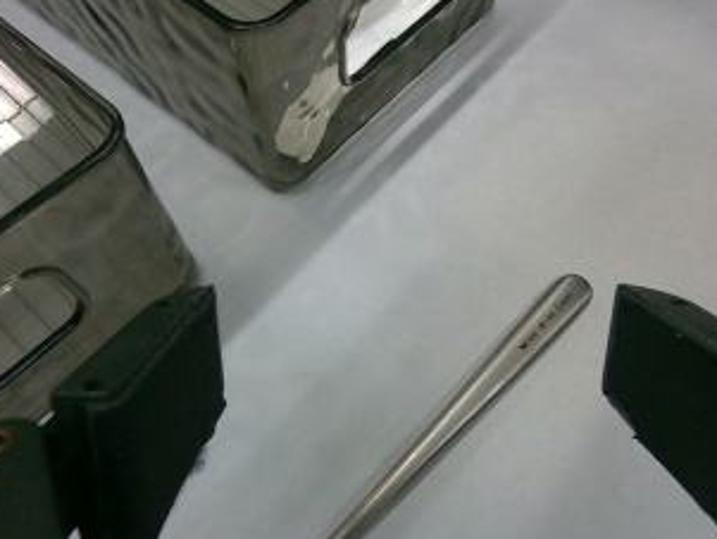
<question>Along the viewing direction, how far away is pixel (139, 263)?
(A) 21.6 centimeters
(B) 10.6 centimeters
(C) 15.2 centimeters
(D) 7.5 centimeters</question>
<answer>C</answer>
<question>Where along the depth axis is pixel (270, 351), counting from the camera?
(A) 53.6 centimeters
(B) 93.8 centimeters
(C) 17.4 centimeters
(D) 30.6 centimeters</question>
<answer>C</answer>
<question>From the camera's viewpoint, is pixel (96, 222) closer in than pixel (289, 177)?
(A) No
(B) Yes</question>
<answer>B</answer>
